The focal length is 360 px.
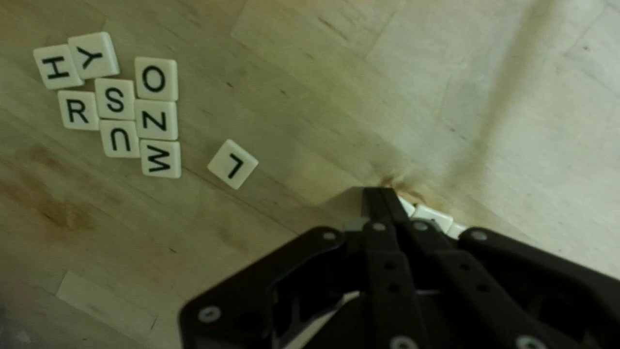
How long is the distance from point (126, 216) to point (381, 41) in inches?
6.17

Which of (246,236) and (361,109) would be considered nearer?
(361,109)

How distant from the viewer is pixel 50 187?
0.622 ft

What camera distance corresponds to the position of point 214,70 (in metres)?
0.162

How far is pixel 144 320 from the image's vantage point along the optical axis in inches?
8.34

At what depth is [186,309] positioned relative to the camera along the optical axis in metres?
0.087

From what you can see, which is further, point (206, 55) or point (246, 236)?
point (246, 236)

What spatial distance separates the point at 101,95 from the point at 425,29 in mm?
148

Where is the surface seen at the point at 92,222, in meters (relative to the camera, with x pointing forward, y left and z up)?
(0.194, 0.120, -0.025)

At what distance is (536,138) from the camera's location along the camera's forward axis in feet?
0.521

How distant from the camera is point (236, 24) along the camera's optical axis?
15.5cm

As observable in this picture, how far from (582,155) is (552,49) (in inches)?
1.96

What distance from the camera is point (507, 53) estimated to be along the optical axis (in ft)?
0.489

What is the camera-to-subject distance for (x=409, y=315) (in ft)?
0.250

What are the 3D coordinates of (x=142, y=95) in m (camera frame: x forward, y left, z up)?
(0.165, 0.079, 0.037)

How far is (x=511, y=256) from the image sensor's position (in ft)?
0.357

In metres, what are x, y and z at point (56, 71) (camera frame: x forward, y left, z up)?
(0.164, 0.118, 0.048)

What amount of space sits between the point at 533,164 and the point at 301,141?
0.351ft

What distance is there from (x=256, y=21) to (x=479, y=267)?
12.9 cm

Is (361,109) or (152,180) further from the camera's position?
(152,180)
